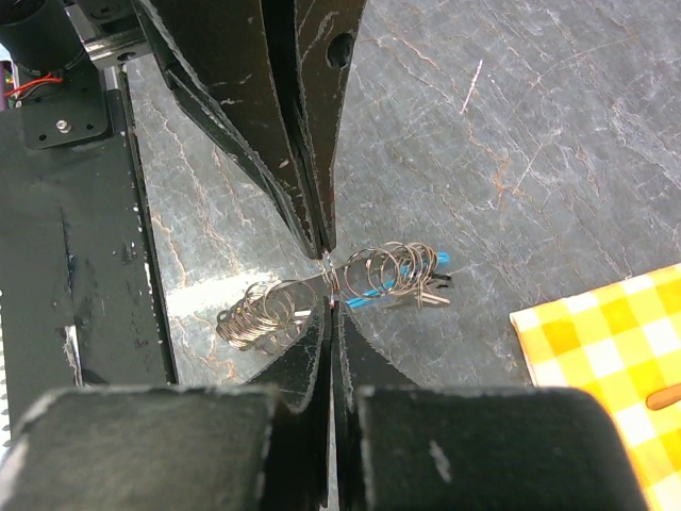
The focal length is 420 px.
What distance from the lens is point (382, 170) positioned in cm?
36.3

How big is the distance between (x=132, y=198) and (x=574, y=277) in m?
0.374

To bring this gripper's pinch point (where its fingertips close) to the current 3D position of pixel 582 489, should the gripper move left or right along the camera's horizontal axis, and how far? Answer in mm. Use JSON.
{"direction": "right", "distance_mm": 19}

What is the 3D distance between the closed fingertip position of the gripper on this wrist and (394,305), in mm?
187

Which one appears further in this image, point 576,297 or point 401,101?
point 401,101

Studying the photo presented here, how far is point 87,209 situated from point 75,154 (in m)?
0.054

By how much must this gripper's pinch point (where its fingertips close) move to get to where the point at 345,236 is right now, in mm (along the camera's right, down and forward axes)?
(8, -37, 196)

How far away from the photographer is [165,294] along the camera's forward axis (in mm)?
329

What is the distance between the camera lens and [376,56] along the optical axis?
397mm

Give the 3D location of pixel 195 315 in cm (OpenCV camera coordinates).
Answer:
(-11.2, 4.6, 32.5)

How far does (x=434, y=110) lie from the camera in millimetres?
381

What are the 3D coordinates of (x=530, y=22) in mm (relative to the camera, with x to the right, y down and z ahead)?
(193, -235, 414)

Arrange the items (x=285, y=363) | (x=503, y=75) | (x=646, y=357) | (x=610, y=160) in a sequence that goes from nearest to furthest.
(x=285, y=363)
(x=646, y=357)
(x=610, y=160)
(x=503, y=75)

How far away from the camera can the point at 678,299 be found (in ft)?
1.083

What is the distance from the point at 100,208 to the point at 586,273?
40.8cm

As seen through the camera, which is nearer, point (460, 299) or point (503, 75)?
point (460, 299)

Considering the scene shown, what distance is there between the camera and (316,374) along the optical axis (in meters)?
0.086

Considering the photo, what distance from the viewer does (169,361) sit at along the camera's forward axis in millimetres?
316

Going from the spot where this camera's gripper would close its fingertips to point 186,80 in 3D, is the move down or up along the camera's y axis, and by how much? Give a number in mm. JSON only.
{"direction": "up", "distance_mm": 75}

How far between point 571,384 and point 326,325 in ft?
0.881

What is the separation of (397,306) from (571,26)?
34.0 centimetres

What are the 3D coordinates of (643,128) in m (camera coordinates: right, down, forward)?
(0.283, -0.119, 0.382)

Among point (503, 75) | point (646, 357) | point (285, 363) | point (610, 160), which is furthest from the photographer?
point (503, 75)

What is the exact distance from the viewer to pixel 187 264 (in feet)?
1.102

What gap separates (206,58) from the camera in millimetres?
85

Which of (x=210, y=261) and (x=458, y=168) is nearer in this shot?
(x=210, y=261)

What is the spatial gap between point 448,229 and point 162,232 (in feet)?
0.782
